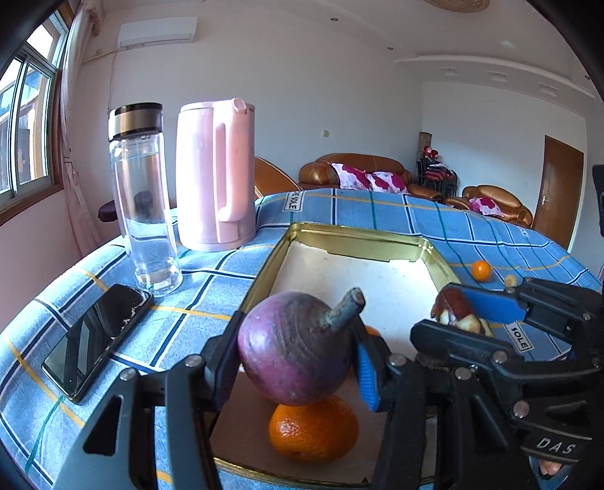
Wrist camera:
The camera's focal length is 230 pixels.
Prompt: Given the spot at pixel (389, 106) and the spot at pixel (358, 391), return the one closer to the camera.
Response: spot at pixel (358, 391)

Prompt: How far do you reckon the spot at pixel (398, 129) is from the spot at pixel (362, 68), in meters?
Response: 1.26

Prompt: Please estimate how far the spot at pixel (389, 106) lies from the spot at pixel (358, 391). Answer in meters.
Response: 4.11

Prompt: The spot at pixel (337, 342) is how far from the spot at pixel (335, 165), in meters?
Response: 2.70

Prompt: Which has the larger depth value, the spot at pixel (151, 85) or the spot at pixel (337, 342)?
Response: spot at pixel (151, 85)

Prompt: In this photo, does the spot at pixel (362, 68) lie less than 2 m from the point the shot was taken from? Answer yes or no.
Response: no

